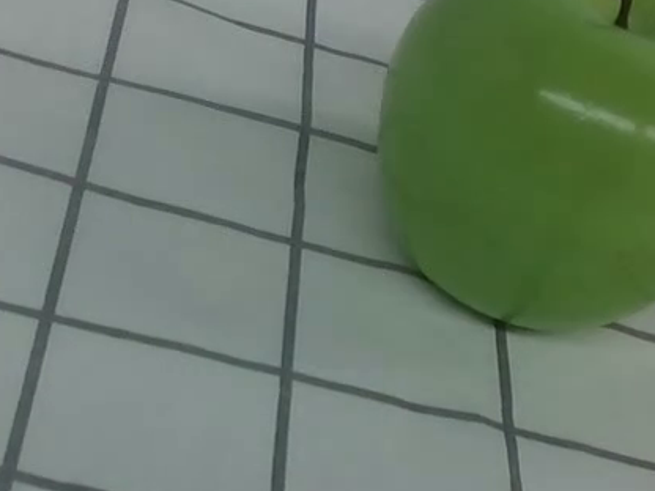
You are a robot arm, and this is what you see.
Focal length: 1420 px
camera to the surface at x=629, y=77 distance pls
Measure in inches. 10.6in from the camera.
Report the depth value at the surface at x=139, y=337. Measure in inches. Roughly 10.7in.
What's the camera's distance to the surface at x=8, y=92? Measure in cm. Close to 31.4cm.
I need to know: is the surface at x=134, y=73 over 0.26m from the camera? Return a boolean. True
